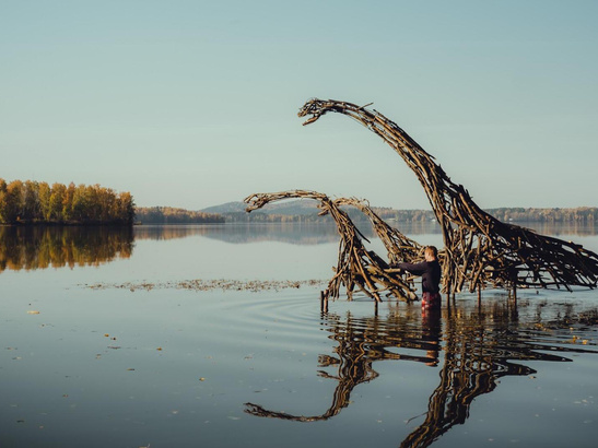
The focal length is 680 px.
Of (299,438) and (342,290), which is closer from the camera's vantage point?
(299,438)

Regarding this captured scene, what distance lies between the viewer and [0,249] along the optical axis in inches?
2319

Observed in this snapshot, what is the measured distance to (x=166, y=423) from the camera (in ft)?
31.1

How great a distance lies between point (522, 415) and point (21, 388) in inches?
319

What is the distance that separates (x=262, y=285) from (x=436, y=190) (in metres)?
12.6

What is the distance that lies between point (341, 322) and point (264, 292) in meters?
9.15

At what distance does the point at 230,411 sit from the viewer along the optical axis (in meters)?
10.0

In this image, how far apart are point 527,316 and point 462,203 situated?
3.70 metres

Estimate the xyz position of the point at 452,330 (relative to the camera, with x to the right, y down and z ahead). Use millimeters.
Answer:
(3729, 2598, 16437)

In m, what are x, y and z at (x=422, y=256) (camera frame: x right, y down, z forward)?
(3.95, 1.03, 21.59)

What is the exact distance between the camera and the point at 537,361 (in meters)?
12.9

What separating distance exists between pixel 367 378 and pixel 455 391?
66.4 inches

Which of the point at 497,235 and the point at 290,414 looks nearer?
the point at 290,414

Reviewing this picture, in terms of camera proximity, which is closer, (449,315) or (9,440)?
(9,440)

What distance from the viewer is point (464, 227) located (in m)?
19.6

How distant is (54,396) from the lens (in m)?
11.0

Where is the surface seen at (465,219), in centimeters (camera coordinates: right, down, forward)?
(487, -14, 1975)

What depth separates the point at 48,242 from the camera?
7863cm

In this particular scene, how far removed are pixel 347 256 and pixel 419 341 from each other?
5760mm

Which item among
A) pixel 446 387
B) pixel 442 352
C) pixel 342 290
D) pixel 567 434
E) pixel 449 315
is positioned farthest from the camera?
pixel 342 290

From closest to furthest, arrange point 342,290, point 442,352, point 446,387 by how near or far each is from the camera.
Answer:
point 446,387 < point 442,352 < point 342,290

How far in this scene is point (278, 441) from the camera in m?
8.69

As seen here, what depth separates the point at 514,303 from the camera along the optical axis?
878 inches
